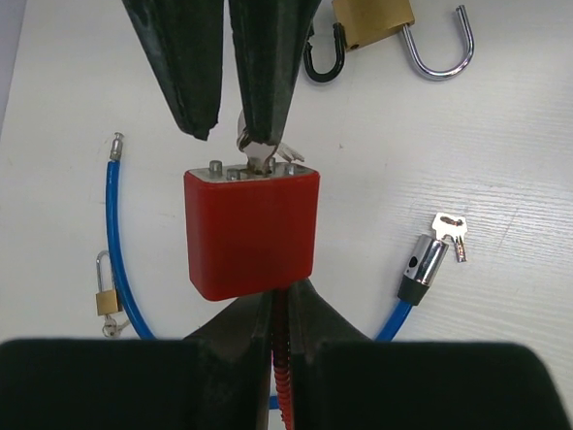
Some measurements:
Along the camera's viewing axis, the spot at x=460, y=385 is 3.1 centimetres out.
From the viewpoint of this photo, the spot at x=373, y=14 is 35.3 centimetres away.
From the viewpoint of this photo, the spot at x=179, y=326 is 40.7 centimetres away.
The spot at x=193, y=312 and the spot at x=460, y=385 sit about 40.0 centimetres from each other.
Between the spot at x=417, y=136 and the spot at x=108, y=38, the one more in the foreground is the spot at x=417, y=136.
